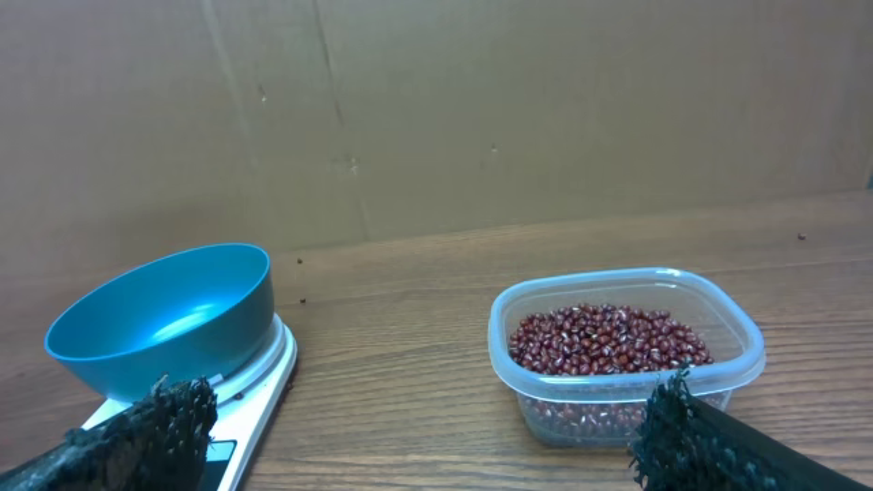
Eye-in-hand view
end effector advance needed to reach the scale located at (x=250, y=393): 19.8 cm.
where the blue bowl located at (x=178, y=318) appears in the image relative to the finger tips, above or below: Above.
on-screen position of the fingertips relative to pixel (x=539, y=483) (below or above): Above.
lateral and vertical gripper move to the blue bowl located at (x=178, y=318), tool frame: Left 24.9 cm, then down 17.2 cm.
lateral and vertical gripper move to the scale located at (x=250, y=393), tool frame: Left 14.8 cm, then down 18.5 cm.
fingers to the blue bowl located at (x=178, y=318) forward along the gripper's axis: 28.4 cm.
